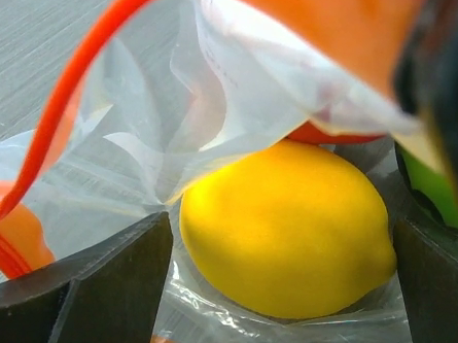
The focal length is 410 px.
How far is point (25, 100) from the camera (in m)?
0.29
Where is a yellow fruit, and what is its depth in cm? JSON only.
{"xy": [284, 229], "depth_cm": 14.4}
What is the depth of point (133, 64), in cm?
29.6
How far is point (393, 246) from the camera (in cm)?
14.8
